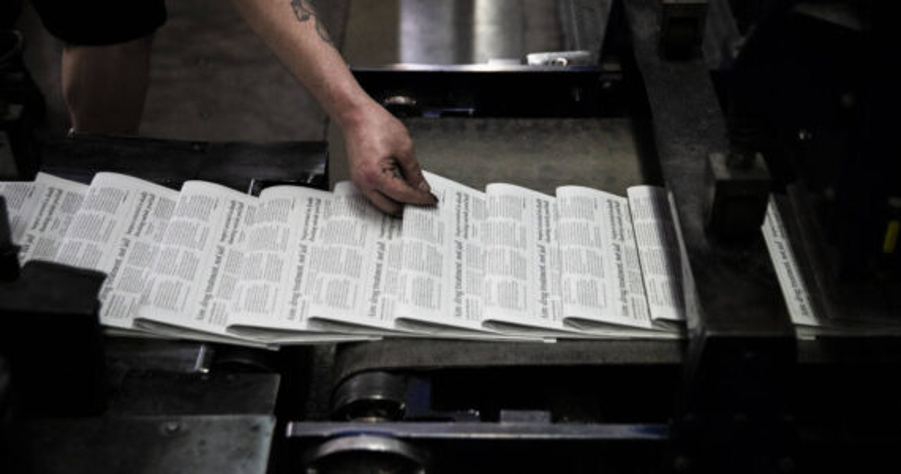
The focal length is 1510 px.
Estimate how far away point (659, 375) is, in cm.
212.2
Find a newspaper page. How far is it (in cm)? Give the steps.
Pixel: (443, 261)
Opposite edges: (437, 334), (451, 180)
Apparent span = sqrt((451 - 437)**2 + (334 - 180)**2) = 155 px
Actual span ~ 23.0 cm
Depth = focal length * actual span / apparent span = 1510 * 23.0 / 155 = 224.1 cm
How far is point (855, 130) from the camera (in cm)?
181.1
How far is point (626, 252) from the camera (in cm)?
228.4
